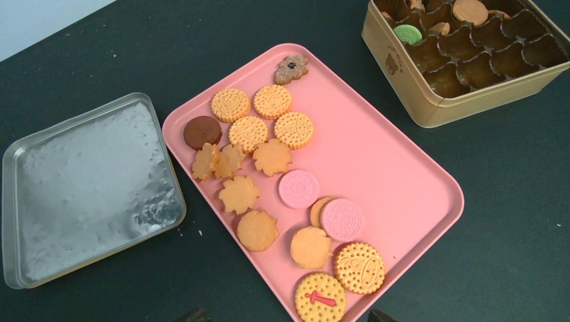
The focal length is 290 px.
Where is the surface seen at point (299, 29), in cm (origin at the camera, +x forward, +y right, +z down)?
(42.4, 1.7, -19.5)

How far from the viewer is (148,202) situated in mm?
322

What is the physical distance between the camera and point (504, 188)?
12.42 inches

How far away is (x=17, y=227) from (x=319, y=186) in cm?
33.4

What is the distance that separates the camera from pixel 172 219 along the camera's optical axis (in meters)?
0.314

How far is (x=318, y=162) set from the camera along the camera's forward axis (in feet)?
1.099

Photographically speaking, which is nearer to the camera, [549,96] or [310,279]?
[310,279]

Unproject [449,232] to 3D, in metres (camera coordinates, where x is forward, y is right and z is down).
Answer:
(0.300, 0.167, 0.072)

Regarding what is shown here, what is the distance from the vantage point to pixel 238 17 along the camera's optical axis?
0.439 m

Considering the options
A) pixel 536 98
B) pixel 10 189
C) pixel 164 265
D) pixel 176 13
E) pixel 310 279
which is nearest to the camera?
pixel 310 279

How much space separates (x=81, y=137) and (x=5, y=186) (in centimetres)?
9.5

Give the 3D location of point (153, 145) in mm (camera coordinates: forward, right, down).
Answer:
(349, -161, -21)

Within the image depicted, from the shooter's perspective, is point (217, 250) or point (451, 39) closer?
point (217, 250)

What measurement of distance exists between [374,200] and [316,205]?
64 millimetres

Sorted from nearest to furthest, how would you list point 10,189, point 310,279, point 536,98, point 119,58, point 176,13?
1. point 310,279
2. point 10,189
3. point 536,98
4. point 119,58
5. point 176,13

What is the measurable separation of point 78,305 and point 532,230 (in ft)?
1.525

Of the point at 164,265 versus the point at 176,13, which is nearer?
the point at 164,265

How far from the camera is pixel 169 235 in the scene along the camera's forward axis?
0.312 metres

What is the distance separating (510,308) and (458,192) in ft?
0.376

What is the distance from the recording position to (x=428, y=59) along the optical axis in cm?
34.9

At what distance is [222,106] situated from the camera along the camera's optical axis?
360mm

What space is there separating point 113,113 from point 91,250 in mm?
169

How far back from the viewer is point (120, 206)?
322 mm
